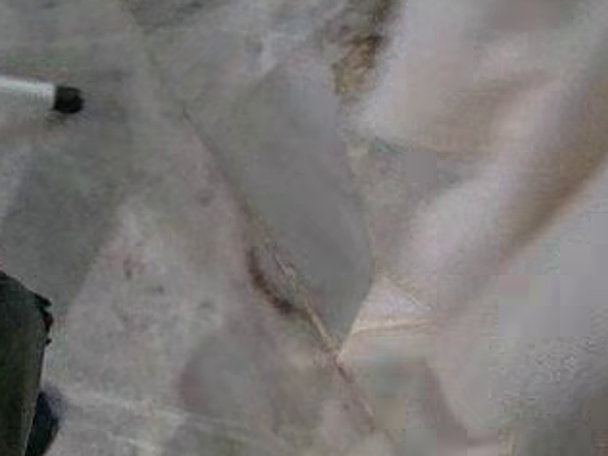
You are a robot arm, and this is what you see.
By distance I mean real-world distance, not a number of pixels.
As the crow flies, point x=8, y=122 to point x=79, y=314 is 22.8cm.
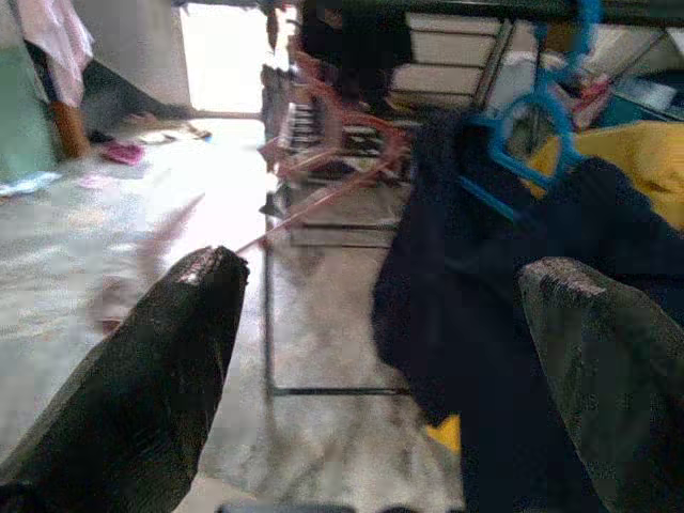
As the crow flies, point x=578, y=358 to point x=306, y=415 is 96.9cm.
